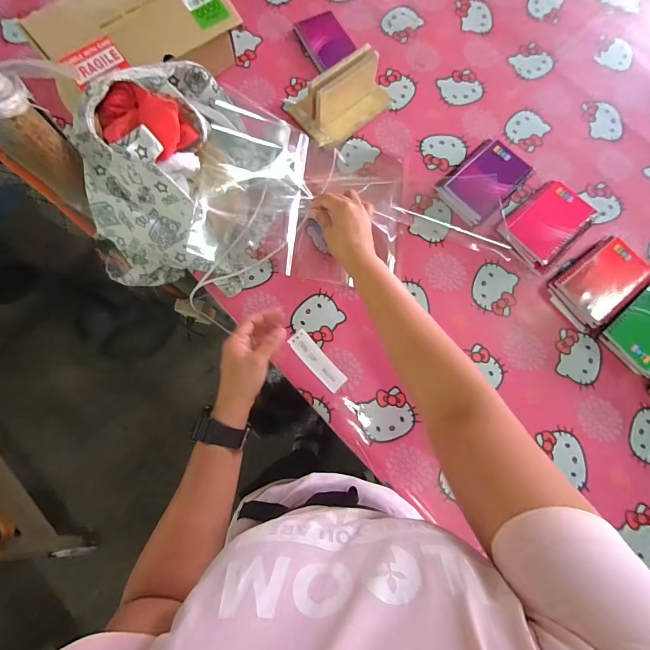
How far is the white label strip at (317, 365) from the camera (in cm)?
51.5
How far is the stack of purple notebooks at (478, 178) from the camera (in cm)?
55.7
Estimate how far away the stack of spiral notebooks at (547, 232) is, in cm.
54.7
